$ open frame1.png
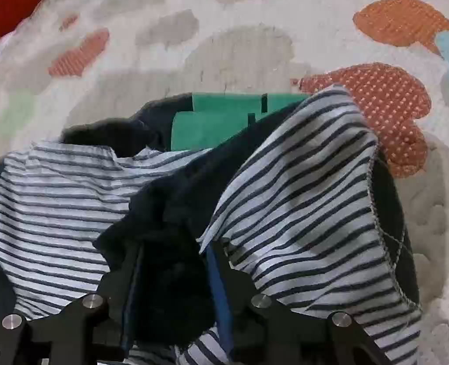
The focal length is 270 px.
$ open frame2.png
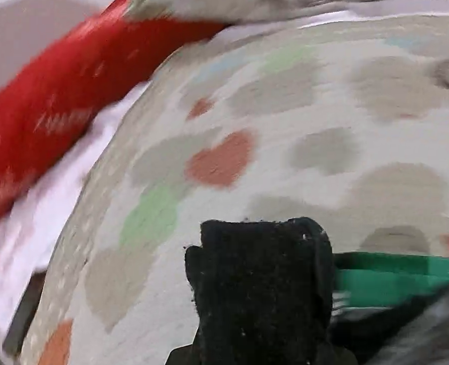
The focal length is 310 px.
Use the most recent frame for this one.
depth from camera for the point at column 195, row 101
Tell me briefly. Close to 474mm.
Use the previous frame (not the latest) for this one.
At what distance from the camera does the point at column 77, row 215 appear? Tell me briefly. 138mm, roughly.
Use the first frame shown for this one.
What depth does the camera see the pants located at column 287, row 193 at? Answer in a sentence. I'd estimate 108mm.
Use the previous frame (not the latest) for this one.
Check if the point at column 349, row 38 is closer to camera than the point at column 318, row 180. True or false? false
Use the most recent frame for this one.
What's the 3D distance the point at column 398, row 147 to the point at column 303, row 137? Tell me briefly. About 99mm, straight-line.
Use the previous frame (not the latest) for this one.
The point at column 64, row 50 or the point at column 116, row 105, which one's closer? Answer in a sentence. The point at column 116, row 105 is nearer.
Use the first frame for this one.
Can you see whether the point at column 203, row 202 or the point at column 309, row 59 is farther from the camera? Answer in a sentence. The point at column 309, row 59 sits farther back.
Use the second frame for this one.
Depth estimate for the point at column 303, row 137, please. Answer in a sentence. I'd estimate 312mm.
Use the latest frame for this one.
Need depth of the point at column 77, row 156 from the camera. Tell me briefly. Estimated at 651mm.
